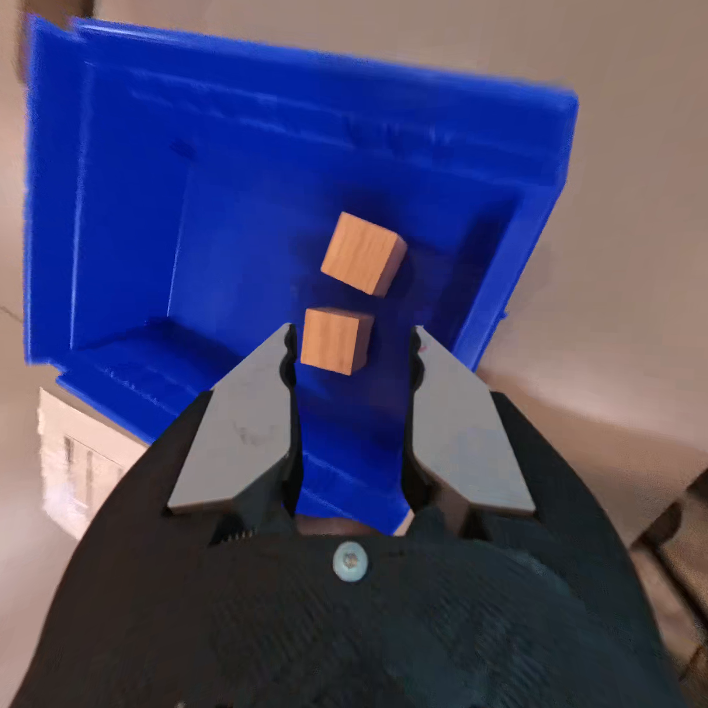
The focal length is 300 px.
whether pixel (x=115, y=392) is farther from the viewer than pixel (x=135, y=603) yes
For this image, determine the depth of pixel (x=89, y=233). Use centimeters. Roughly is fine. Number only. 22
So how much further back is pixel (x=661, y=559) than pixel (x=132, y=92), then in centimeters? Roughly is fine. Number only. 58
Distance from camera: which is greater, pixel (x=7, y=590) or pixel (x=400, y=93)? pixel (x=7, y=590)
